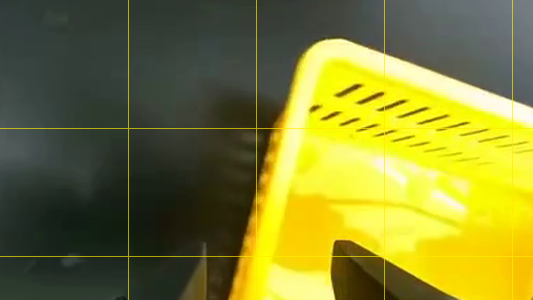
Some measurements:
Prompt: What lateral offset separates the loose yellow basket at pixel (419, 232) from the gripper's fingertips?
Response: For the loose yellow basket at pixel (419, 232): 57 mm right.

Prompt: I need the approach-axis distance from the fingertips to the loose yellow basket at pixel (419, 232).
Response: 55 mm forward.

